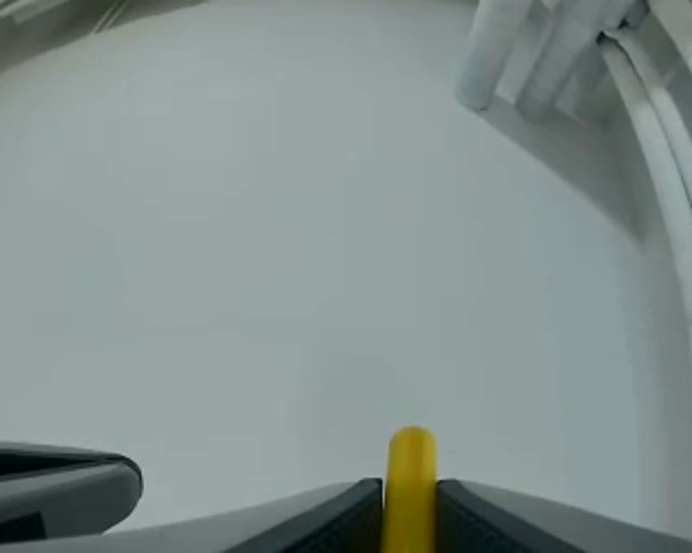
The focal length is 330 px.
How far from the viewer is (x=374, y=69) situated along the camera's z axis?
3.115 feet

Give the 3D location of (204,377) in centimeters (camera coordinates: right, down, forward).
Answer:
(-30.4, 20.4, 68.5)

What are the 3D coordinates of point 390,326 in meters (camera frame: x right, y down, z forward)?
(0.091, 0.104, 0.696)

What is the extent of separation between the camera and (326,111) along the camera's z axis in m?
0.896

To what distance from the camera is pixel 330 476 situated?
1.991 ft

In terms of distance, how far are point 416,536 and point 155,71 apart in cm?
137.9

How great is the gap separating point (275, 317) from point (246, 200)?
298 mm

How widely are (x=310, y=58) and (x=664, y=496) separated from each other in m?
1.597

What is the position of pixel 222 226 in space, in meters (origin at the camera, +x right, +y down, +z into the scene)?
(-0.291, -0.118, 0.796)

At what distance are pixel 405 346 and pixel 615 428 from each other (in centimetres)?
55.7

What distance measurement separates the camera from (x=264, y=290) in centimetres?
73.7

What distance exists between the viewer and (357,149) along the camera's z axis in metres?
0.848

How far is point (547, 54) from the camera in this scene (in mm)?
702

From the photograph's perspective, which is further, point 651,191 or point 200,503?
point 651,191

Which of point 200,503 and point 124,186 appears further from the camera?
point 124,186

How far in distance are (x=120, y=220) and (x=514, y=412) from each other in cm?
106.0

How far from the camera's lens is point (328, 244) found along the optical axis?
76.4 centimetres

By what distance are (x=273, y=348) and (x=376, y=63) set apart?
872 millimetres

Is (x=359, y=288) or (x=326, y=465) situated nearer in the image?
(x=326, y=465)

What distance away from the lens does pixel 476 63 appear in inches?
30.80

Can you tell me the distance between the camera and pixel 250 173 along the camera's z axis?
0.840 metres
